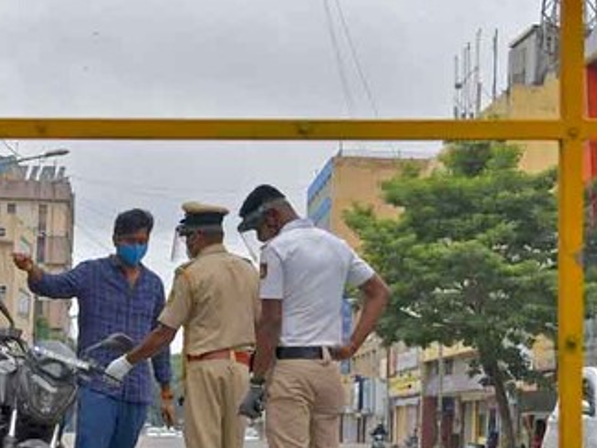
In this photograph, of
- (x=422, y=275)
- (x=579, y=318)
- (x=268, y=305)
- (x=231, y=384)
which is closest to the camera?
(x=579, y=318)

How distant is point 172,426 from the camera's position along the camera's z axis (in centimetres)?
1021

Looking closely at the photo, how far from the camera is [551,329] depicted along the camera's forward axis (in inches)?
1826

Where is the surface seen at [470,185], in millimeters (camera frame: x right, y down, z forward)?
(4405, -990, 46578)

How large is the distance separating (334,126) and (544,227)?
4244 centimetres

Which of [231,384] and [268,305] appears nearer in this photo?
[268,305]

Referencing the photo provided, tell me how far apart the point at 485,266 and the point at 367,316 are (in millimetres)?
38114

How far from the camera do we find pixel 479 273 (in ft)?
149

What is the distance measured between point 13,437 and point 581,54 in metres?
5.44

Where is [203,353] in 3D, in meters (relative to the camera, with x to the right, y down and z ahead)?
(-0.47, 0.64, 8.91)

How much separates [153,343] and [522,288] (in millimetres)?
37026

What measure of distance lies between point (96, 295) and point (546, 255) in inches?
1482

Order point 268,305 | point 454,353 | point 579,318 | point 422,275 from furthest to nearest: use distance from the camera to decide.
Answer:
point 454,353 → point 422,275 → point 268,305 → point 579,318

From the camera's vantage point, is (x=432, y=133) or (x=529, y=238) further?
(x=529, y=238)

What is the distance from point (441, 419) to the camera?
73.4 meters

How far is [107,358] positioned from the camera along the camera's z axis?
9516mm

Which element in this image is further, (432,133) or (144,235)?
(144,235)

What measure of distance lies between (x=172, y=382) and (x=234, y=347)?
4.38ft

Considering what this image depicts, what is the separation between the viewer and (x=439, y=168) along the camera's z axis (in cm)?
5125

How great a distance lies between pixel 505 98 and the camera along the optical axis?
6163 centimetres

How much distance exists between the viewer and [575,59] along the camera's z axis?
157 inches

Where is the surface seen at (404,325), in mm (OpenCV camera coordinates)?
(2737, 2633, 46849)

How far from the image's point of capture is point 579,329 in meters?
3.90
